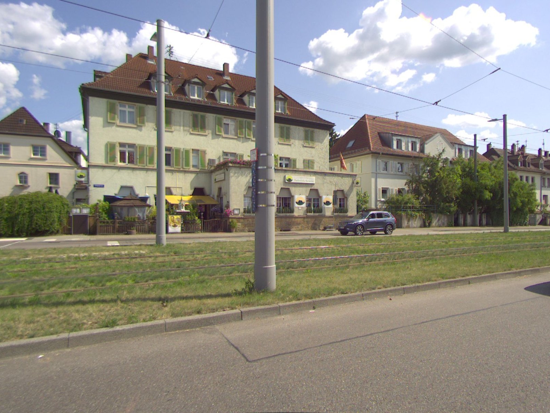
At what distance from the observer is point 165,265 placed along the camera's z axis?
29.0 feet

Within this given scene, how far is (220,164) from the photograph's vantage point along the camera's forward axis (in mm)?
27281

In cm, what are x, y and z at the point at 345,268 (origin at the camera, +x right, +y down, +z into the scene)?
(164, 139, 779)

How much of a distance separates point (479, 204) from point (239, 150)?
30849mm

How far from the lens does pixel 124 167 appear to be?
26.8 meters

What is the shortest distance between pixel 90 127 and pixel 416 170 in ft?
108

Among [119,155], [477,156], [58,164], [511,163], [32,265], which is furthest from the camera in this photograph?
[511,163]

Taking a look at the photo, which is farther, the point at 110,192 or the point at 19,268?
the point at 110,192

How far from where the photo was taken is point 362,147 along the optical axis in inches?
1555

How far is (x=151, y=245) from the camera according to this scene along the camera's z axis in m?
13.0

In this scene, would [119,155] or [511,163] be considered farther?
[511,163]

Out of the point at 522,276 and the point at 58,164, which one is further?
the point at 58,164

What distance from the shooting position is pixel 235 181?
1035 inches

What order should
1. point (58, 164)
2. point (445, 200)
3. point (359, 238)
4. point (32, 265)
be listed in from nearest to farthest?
point (32, 265) → point (359, 238) → point (445, 200) → point (58, 164)

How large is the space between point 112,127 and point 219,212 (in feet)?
33.3

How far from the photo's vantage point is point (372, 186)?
3901cm

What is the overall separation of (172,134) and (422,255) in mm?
23668

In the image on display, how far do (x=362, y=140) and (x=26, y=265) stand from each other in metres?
37.1

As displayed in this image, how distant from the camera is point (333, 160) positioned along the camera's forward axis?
44647 mm

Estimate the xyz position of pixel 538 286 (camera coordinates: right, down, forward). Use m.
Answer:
(5.26, 1.53, 6.54)

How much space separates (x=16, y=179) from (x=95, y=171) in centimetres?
2002

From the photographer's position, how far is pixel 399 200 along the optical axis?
1413 inches

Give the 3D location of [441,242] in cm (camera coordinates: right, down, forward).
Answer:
(753, 154, 1497)
